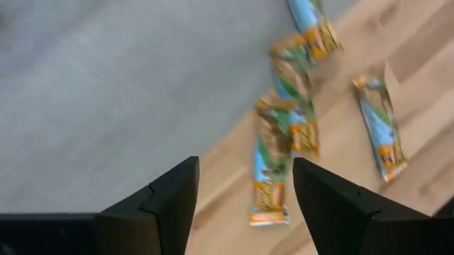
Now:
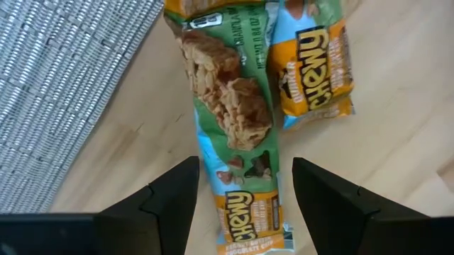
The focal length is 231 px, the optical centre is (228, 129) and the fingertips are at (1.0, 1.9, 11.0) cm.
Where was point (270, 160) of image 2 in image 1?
[284, 167]
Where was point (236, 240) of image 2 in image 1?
[263, 208]
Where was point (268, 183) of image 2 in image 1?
[281, 178]
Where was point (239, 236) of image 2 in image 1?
[265, 206]
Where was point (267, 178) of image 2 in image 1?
[281, 175]
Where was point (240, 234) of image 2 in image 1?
[265, 204]
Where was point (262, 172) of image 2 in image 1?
[280, 172]
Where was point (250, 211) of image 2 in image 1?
[271, 192]
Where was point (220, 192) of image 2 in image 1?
[259, 179]
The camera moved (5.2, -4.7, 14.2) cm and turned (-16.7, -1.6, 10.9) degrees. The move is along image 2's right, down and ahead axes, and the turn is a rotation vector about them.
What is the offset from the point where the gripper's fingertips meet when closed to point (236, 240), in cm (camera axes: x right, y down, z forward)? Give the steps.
Match in image 1: (263, 208)
Lens distortion: small
Corrected for the turn = (263, 208) rotated by (16.7, 1.6, -10.9) degrees = (275, 130)
Shift in y = 130 − 240 = -110 px
Pixels from centre = 130 − 129 = 1 px
Depth = (focal length × move down − pixels from centre × move ahead) ÷ shift = (231 × (-4.7) − 1 × 14.2) ÷ (-110) = (-1085.7 − 14.2) ÷ (-110) = -1099.9 ÷ (-110) = 10.0 cm
Right of the camera = (x − centre x) × depth ÷ focal length = (236 − 228) × 10.0 ÷ 231 = 0.3 cm
Down from the camera = (y − centre y) × depth ÷ focal length = (240 − 129) × 10.0 ÷ 231 = 4.8 cm
Offset = (right, down, depth) − fingertips = (0.3, 4.8, 10.0) − (1.0, 1.9, 11.0) = (-0.7, 2.9, -1.0) cm
Would closing now pinch that exact spot? no
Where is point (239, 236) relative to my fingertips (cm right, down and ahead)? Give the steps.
Match in image 1: (265, 206)
Lens distortion: small
Corrected for the turn = (265, 206) rotated by (16.7, 1.6, -10.9) degrees = (277, 128)
Shift in y = 128 − 236 = -108 px
Pixels from centre = 128 − 129 = -1 px
Depth = (focal length × move down − pixels from centre × move ahead) ÷ shift = (231 × (-4.7) − (-1) × 14.2) ÷ (-108) = (-1085.7 − (-14.2)) ÷ (-108) = -1071.5 ÷ (-108) = 9.9 cm
Right of the camera = (x − centre x) × depth ÷ focal length = (239 − 228) × 9.9 ÷ 231 = 0.5 cm
Down from the camera = (y − centre y) × depth ÷ focal length = (236 − 129) × 9.9 ÷ 231 = 4.6 cm
Offset = (right, down, depth) − fingertips = (0.5, 4.6, 9.9) − (1.0, 1.9, 11.0) = (-0.5, 2.7, -1.1) cm
Would closing now pinch that exact spot? no
